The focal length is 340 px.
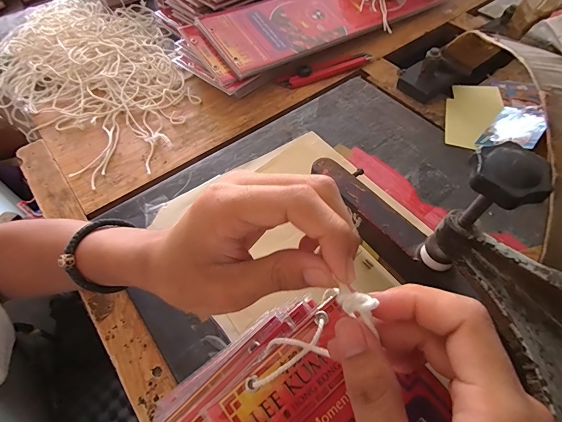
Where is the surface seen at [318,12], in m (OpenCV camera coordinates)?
(0.055, -0.293, 0.494)

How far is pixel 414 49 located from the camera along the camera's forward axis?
537 millimetres

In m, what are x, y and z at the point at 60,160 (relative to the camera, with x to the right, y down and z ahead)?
(-0.266, -0.061, 0.405)

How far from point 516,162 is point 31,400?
1253mm

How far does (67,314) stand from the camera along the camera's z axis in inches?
41.42

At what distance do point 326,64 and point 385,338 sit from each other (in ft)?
1.379

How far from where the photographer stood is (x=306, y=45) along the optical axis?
459 millimetres

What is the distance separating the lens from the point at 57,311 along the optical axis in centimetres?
104.6

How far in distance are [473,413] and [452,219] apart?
0.118m

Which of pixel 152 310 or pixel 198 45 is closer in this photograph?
pixel 152 310

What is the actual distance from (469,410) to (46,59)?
0.631m

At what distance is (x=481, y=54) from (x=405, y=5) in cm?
19.5

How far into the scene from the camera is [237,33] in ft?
1.433

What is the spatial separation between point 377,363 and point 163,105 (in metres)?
0.421

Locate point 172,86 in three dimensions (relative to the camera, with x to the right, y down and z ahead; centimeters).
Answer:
(-15.0, -17.1, 46.2)

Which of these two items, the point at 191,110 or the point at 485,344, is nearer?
the point at 485,344

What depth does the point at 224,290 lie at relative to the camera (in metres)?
0.163

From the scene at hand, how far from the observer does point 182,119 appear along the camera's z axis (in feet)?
1.436

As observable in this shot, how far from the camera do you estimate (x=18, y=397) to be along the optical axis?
894 mm

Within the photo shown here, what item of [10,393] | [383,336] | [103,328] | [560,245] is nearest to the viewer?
[383,336]

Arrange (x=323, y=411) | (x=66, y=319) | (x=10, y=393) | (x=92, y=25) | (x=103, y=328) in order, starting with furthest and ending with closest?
(x=66, y=319) > (x=10, y=393) > (x=92, y=25) > (x=103, y=328) > (x=323, y=411)

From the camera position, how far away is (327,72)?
476 millimetres

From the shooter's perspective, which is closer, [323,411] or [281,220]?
[281,220]
